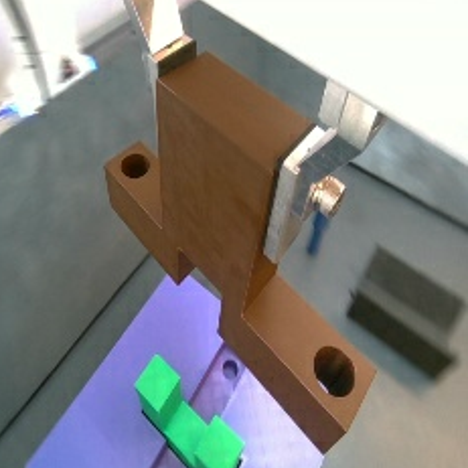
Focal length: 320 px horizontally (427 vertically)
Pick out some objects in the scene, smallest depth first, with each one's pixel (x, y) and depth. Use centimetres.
green plastic block: [159, 385], 28.7 cm
black block: [400, 304], 44.1 cm
blue object: [319, 221], 44.8 cm

